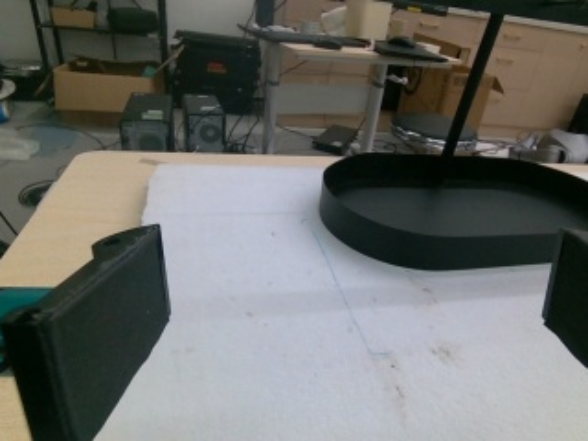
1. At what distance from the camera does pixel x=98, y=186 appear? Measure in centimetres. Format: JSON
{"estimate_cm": 40.6}
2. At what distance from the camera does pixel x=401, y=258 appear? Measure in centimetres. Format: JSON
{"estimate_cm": 29.2}
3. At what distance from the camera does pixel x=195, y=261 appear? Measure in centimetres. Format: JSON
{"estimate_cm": 28.0}
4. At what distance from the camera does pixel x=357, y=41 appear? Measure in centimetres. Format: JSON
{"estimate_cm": 175.3}
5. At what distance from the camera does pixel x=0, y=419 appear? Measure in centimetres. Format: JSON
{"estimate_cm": 18.8}
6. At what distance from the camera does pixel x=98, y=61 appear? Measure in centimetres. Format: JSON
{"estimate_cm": 265.9}
